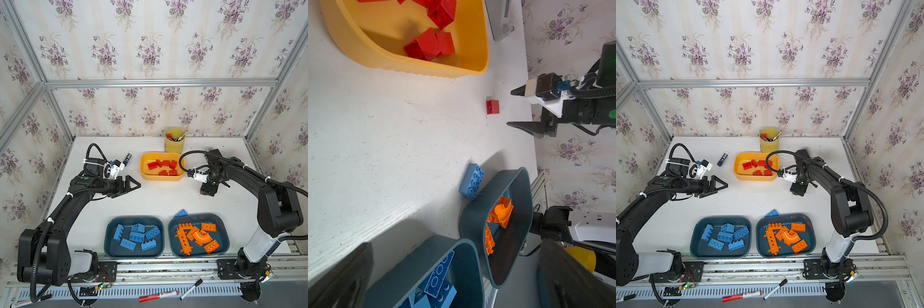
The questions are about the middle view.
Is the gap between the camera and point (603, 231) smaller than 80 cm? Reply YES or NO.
YES
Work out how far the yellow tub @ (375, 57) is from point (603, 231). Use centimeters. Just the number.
53.9
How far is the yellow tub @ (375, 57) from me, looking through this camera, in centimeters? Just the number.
17.1
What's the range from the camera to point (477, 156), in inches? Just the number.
15.5
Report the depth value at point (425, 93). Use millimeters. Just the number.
281
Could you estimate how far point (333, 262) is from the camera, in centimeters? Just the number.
18.4
